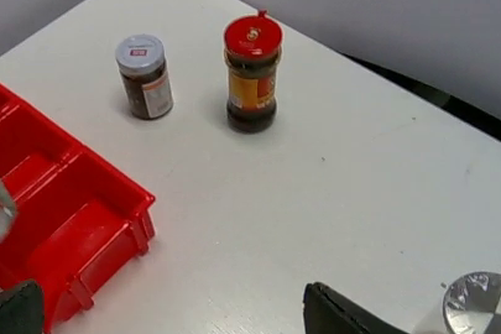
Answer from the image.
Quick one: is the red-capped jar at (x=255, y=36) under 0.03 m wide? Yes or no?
no

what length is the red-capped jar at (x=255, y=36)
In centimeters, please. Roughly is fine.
roughly 14 cm

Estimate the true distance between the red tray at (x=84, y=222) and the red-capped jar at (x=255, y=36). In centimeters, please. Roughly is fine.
roughly 30 cm

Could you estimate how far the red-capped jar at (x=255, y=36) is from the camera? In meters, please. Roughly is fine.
roughly 0.54 m

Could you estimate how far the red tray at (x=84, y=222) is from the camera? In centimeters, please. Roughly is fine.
roughly 60 cm

